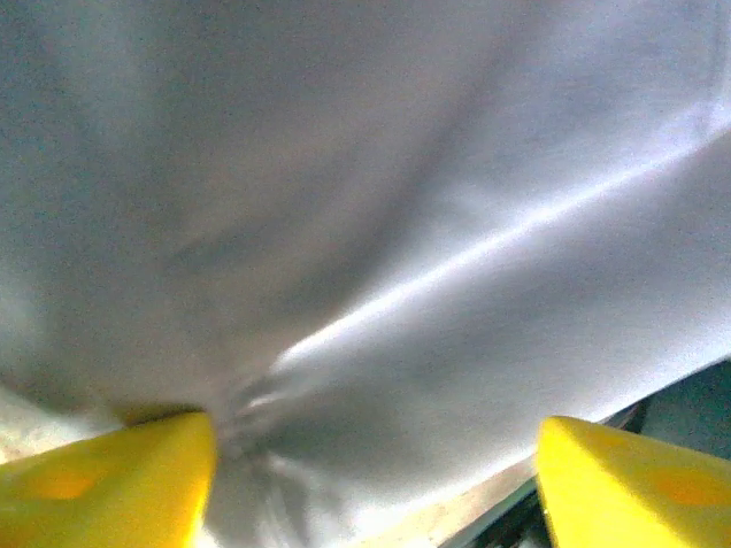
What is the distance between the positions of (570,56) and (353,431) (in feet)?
0.369

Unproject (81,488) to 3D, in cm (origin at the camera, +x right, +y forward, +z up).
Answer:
(-4.5, 7.0, -3.4)

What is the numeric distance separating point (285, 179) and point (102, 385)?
5.0cm

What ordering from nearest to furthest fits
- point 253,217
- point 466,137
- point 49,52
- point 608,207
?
point 49,52
point 253,217
point 466,137
point 608,207

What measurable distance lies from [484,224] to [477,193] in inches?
0.40

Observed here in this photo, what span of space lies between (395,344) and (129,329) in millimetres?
67

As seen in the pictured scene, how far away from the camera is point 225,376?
9.7cm

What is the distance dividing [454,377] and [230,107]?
99 millimetres

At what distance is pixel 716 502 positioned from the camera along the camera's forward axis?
0.201 ft

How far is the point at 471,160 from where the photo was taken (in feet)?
0.361

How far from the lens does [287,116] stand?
0.078 metres

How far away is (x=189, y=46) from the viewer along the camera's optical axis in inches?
2.51

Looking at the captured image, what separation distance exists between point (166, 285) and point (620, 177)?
123 mm

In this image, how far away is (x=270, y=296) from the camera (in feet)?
0.312

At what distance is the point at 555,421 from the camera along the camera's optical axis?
8.5 centimetres

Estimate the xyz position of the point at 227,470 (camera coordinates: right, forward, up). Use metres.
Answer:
(-0.033, 0.108, -0.048)

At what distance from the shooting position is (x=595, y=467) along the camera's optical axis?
0.227ft

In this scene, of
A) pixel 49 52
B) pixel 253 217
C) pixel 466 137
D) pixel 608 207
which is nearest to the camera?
pixel 49 52

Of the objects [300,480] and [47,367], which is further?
[300,480]

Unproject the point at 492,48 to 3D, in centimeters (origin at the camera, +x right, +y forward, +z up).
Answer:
(2.8, 9.8, 4.9)

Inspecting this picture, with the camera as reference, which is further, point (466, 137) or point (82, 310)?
point (466, 137)

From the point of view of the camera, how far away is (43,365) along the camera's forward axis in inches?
2.86

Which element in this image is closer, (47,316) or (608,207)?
(47,316)
